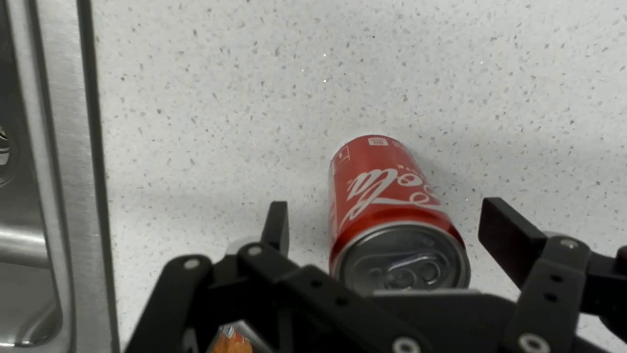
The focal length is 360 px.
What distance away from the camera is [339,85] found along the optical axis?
214 millimetres

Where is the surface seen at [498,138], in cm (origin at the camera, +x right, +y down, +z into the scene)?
(11.4, -2.2, 22.4)

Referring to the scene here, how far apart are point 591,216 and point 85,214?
35.0cm

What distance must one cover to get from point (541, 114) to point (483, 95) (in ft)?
0.126

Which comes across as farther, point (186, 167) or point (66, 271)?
point (66, 271)

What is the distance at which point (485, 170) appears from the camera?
0.233 metres

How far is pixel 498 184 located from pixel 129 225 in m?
0.258

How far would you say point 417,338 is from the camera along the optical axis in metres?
0.069

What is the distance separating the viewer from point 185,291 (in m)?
0.094

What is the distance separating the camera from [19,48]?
211 mm

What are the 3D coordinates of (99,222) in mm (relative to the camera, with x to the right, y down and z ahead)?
(-154, 36, 254)

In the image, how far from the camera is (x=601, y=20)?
19.5 cm

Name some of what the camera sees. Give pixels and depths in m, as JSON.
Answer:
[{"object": "red can", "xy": [389, 208], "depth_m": 0.140}]

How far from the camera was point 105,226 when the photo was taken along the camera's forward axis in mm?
258

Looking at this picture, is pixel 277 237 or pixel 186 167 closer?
pixel 277 237

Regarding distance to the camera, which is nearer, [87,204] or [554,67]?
[554,67]

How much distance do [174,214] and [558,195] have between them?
0.263 metres

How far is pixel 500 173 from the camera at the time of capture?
9.19 inches
